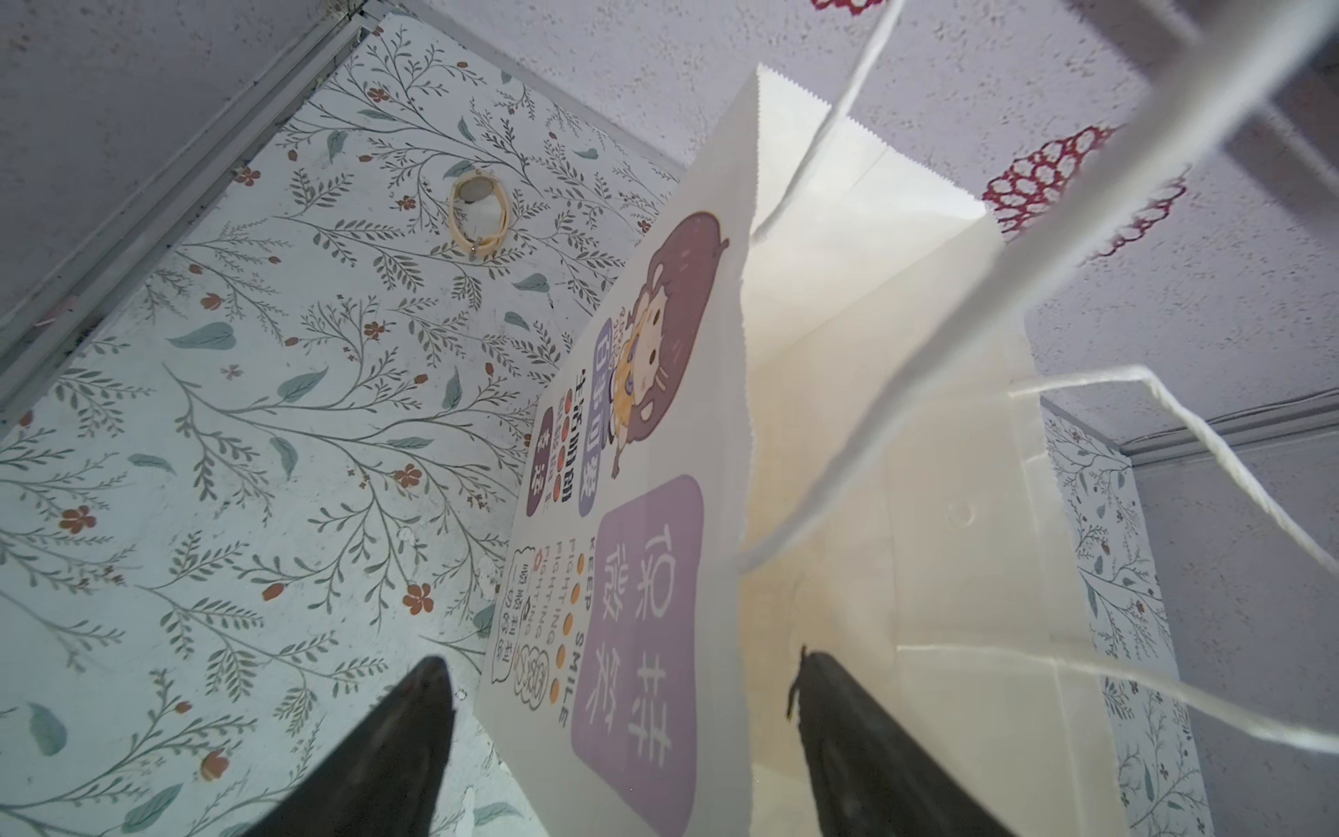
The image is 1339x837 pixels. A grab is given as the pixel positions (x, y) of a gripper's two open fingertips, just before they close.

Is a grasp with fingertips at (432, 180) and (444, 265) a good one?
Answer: No

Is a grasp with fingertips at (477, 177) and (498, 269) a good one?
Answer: Yes

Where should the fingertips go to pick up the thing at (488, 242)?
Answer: [[434, 213], [518, 229]]

